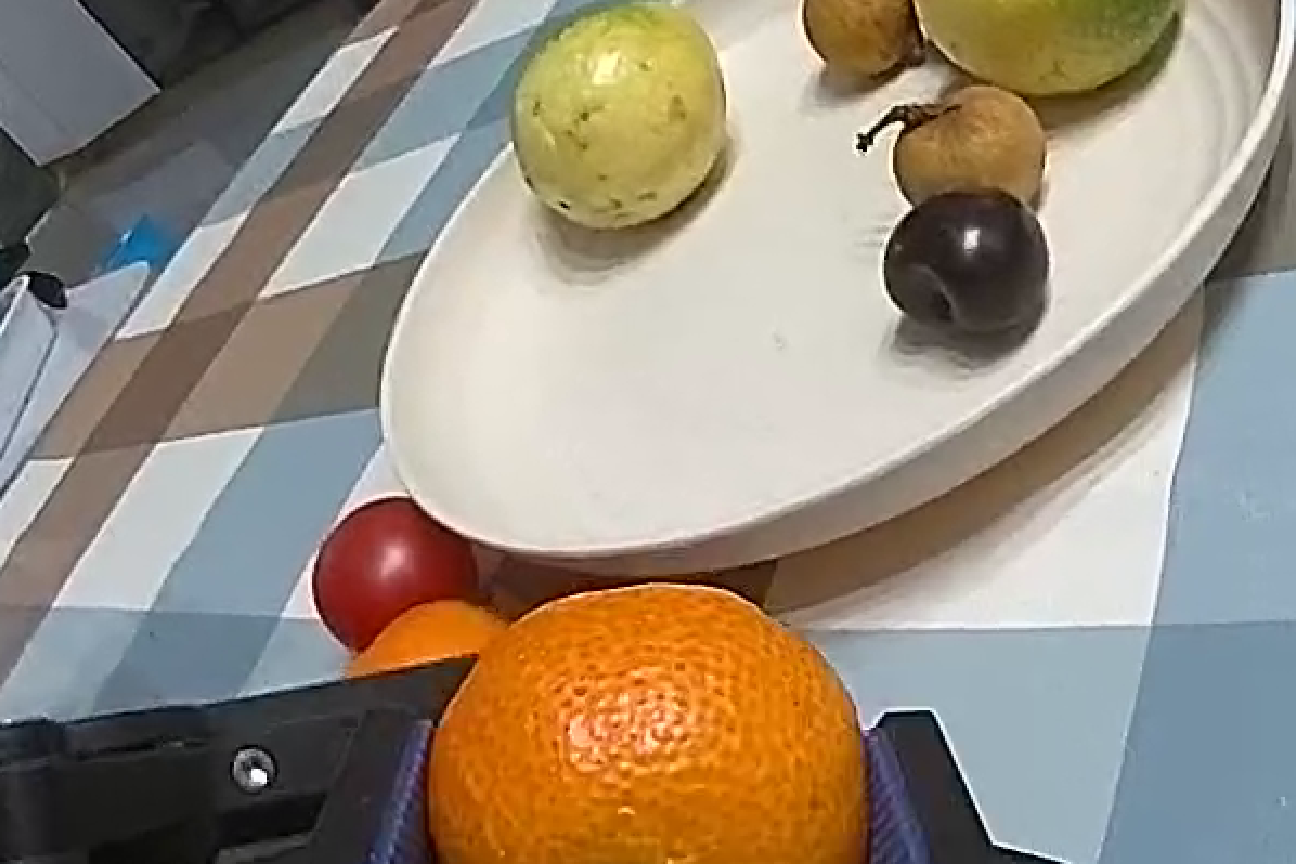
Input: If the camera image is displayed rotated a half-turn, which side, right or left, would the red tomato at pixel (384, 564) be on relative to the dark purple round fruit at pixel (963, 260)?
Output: right
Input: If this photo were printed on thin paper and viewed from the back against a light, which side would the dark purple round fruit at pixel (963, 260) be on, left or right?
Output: left
